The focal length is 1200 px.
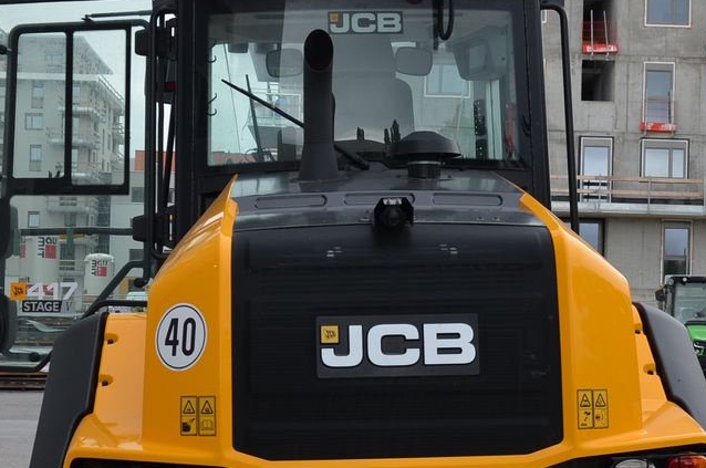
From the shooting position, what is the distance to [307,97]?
463 centimetres

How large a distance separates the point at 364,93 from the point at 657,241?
40162 mm

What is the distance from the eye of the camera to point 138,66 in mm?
5268

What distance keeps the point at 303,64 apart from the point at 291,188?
0.66 meters

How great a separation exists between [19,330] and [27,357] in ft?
0.46

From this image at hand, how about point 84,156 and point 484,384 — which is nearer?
point 484,384

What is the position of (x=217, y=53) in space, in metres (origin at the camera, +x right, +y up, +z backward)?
(-0.56, 0.75, -4.99)

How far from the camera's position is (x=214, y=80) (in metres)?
4.97

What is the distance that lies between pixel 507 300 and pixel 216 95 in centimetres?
189

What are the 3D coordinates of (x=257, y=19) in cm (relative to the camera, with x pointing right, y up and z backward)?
(-40, 89, -500)

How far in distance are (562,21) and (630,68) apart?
40.5 m

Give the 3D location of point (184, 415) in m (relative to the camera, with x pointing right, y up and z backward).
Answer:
(-0.49, -0.53, -3.45)

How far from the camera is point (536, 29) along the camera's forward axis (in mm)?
5030

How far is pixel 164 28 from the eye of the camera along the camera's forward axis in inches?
197

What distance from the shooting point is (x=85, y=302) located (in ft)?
18.7

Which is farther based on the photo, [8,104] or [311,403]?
[8,104]

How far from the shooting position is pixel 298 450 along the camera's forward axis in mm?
3478

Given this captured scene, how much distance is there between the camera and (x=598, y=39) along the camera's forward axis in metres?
45.2

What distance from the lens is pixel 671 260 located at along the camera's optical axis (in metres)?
43.6

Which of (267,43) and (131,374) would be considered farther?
(267,43)

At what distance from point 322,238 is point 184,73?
1.63m
